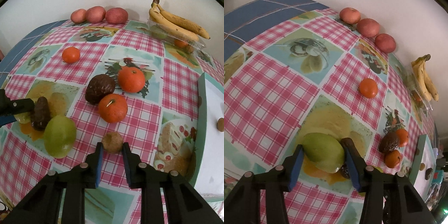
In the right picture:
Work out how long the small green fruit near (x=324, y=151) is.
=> Around 5.1 centimeters long.
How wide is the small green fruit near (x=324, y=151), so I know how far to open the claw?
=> About 3.6 centimeters, judging by the image.
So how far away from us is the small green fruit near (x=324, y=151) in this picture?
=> The small green fruit near (x=324, y=151) sits about 10.3 centimeters away.
